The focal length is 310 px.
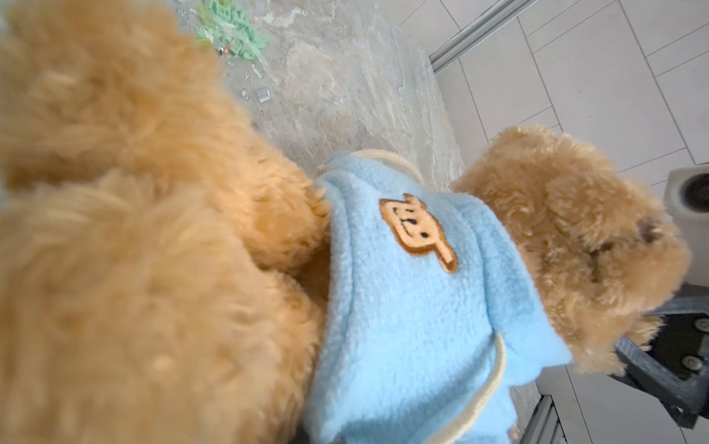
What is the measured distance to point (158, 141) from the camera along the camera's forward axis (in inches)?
2.59

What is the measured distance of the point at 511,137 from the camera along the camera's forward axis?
204 mm

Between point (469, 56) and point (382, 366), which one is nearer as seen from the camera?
point (382, 366)

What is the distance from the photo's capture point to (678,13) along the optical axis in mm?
620

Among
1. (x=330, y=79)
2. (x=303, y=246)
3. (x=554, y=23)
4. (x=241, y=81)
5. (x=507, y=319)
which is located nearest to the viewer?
(x=303, y=246)

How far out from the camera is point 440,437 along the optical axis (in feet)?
0.313

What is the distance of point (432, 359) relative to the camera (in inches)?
4.01

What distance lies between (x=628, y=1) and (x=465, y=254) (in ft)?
2.529

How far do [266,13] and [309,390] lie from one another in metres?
0.341

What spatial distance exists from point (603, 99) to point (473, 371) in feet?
2.395

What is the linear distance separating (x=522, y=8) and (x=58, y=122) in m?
0.882

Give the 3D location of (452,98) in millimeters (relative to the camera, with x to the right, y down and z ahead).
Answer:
(225, -269, 814)

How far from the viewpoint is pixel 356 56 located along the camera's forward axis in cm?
45.9

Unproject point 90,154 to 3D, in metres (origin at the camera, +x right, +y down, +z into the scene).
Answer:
(-0.053, -0.013, 0.059)

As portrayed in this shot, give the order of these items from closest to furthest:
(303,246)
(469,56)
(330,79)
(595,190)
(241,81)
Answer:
(303,246) < (595,190) < (241,81) < (330,79) < (469,56)

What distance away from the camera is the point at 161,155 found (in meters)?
0.066

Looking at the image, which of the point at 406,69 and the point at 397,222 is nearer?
the point at 397,222

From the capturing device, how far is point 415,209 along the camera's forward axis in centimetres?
12.9

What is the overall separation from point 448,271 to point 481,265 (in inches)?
0.71

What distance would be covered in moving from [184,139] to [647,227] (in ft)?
0.647

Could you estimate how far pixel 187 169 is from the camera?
7.0 centimetres

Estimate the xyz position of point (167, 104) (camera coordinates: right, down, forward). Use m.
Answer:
(-0.043, -0.025, 0.070)

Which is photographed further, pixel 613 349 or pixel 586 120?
pixel 586 120
